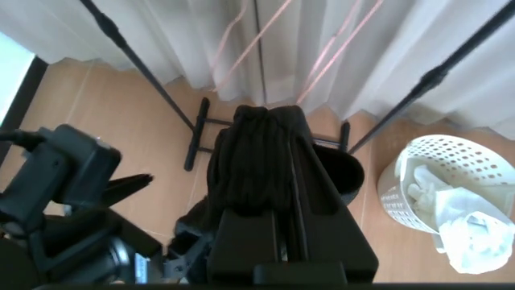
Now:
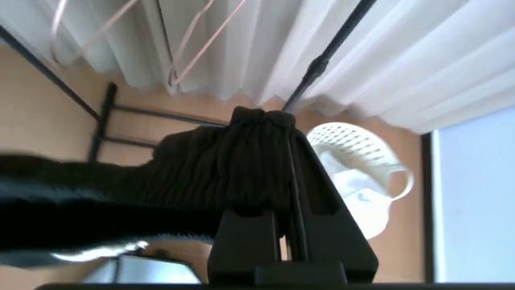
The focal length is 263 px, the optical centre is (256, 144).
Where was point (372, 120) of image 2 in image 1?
[481, 131]
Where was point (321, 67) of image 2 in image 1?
[438, 78]
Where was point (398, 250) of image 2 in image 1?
out of view
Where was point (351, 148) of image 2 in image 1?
[455, 163]
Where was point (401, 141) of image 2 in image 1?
out of view
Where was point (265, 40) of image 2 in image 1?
[359, 51]
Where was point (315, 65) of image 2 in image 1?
[430, 77]
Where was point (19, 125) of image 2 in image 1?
[135, 136]
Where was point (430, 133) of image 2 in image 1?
out of view
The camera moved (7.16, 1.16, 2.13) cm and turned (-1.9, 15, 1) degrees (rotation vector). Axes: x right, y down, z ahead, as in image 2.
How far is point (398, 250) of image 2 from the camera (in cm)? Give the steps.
Same point in image 1: out of view, so can't triangulate
Depth: about 137.2 cm
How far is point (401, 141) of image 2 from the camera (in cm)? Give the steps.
Same point in image 1: out of view, so can't triangulate
Depth: about 153.6 cm
